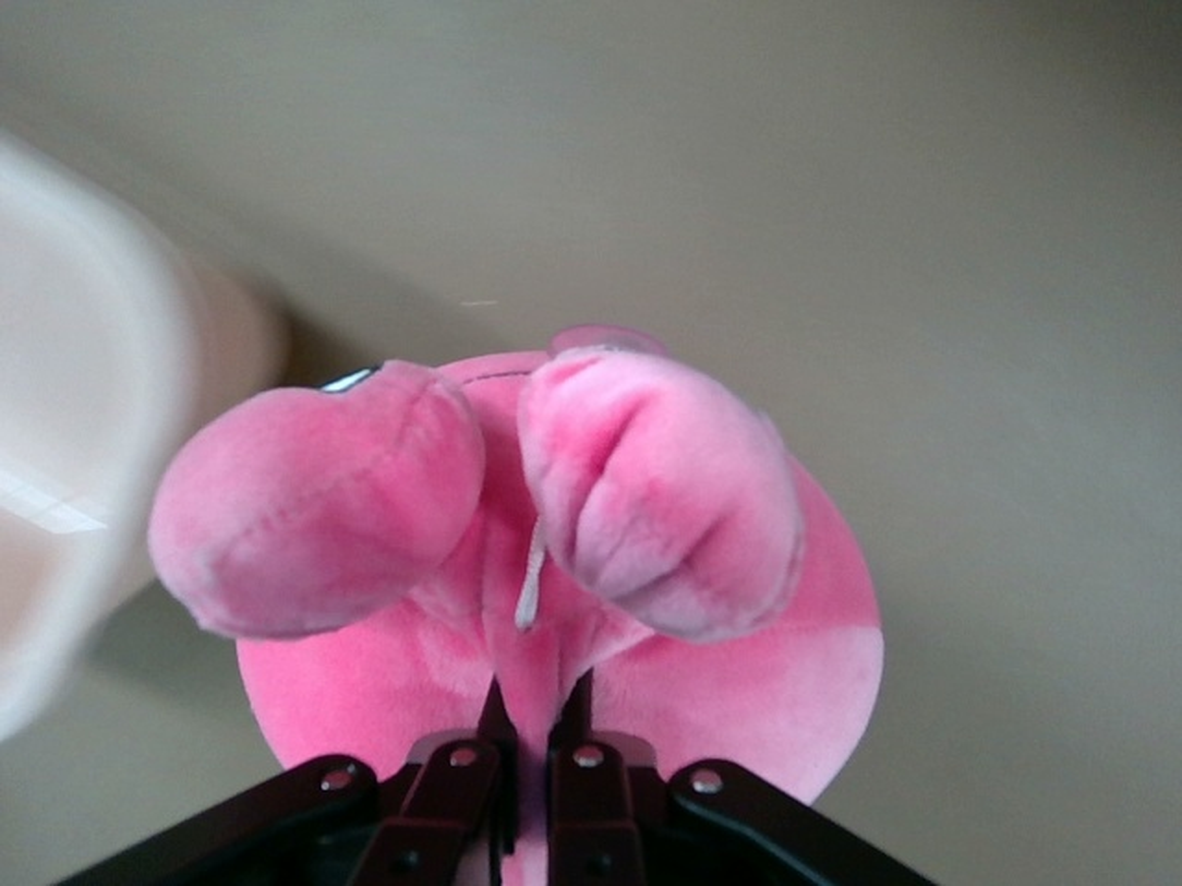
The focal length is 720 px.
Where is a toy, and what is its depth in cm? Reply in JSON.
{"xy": [403, 534], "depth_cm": 15.6}
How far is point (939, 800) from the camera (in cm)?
44.0
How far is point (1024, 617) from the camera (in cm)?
41.6
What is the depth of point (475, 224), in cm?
37.4
